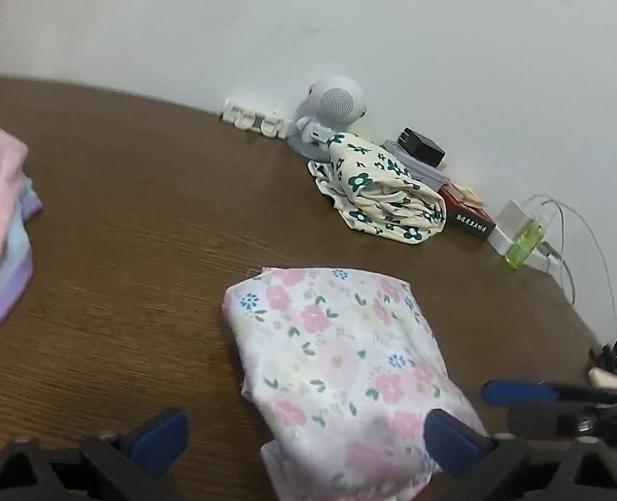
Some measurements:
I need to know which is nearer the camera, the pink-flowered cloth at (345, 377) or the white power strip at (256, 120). The pink-flowered cloth
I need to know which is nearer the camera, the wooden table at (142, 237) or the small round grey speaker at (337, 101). The wooden table
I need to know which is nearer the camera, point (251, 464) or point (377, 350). Point (251, 464)
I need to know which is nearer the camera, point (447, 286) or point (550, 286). Point (447, 286)
